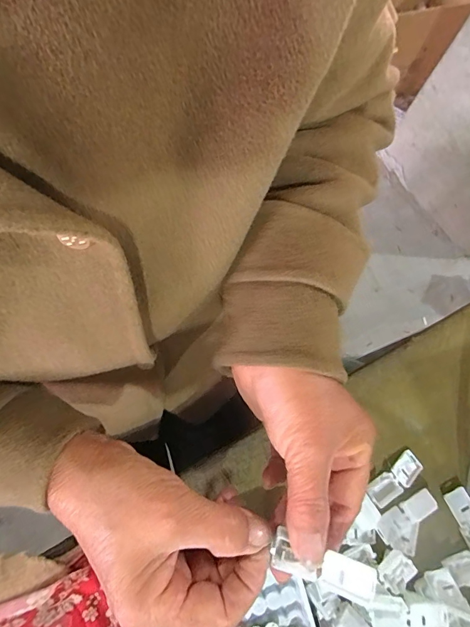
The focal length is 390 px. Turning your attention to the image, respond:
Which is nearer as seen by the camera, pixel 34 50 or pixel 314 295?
pixel 34 50

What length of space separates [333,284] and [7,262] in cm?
16.8

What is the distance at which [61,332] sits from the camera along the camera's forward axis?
0.205 metres

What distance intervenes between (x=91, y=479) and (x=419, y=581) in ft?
0.904

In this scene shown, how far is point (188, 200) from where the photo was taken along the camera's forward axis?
0.649 feet

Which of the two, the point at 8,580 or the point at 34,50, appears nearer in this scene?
the point at 34,50

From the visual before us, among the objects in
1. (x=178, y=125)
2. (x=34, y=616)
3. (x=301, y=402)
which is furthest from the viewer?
(x=34, y=616)

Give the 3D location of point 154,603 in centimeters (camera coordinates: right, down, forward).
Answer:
(-3.8, 13.6, 18.2)

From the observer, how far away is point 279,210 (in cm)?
23.9

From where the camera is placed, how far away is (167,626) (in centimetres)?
18.3

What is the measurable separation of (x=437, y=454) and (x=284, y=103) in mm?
317

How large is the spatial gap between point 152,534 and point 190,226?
6.06 inches

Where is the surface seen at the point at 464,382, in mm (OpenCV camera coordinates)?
(217, 65, 368)

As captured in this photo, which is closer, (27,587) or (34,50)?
(34,50)

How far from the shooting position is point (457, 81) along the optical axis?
3.084 feet

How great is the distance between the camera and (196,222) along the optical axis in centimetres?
20.6

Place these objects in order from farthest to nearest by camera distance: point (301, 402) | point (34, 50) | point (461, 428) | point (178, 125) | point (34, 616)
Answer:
point (461, 428)
point (34, 616)
point (301, 402)
point (178, 125)
point (34, 50)

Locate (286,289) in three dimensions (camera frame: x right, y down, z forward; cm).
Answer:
(3.0, -1.4, 22.5)

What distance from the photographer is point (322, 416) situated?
0.702 ft

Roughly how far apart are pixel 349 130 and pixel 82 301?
0.206 m

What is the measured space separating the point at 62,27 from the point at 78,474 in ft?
0.621

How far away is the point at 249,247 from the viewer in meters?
0.243

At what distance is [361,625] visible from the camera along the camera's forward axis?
0.284m
